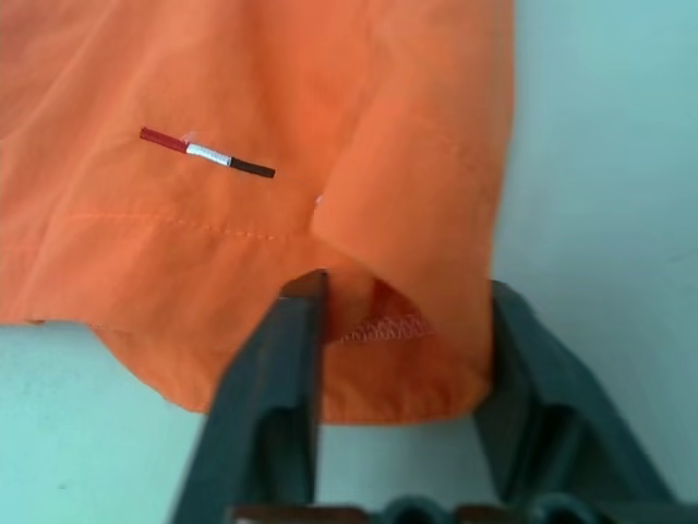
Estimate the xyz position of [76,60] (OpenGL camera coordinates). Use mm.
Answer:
(-102, 77, -161)

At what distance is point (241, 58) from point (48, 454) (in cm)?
12.9

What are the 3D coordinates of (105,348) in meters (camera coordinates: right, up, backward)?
(-0.074, -0.026, -0.130)

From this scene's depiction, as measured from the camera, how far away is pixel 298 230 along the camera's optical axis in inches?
4.39

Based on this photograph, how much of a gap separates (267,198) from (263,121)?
22mm

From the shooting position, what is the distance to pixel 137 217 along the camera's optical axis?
0.106 metres

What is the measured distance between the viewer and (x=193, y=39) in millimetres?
126

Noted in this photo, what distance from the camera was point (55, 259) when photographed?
106 mm

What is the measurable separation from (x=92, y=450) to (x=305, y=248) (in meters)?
0.084

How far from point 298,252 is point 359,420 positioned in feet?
0.141

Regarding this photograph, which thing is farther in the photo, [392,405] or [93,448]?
[93,448]

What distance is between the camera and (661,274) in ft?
0.310

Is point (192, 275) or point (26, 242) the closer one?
point (192, 275)

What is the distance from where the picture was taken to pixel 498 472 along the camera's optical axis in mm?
75

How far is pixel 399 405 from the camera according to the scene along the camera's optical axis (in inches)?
3.67

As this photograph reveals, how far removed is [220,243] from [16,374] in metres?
0.094

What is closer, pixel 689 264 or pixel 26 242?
pixel 689 264

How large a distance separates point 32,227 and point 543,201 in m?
0.154

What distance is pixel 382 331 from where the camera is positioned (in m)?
0.097

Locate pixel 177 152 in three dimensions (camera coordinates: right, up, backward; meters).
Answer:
(-0.045, 0.030, -0.114)

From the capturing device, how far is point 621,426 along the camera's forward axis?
64mm
